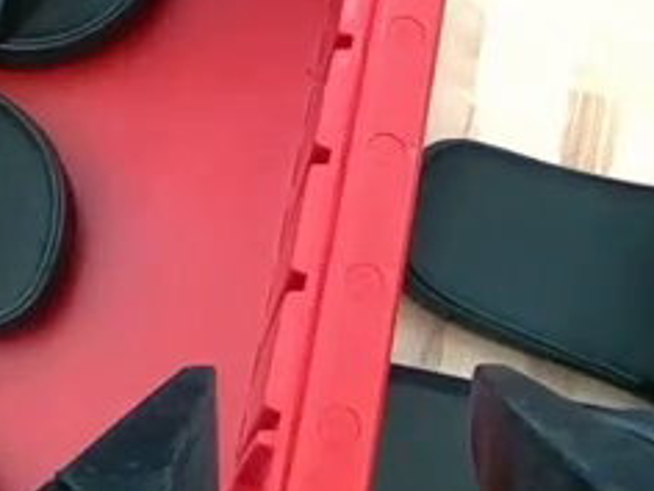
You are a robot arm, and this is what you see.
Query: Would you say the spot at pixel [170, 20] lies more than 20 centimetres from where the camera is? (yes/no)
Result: yes
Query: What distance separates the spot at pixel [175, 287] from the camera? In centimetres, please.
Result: I'd say 39.9 centimetres.
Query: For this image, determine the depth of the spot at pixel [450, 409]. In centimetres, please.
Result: Somewhere near 38.0 centimetres.
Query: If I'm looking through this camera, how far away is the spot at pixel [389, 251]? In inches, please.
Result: Roughly 8.0 inches from the viewpoint.
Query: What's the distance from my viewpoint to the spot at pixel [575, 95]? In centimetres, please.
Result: It's 46.4 centimetres away.
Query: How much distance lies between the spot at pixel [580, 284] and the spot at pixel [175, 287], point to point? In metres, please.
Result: Looks like 0.178 metres.
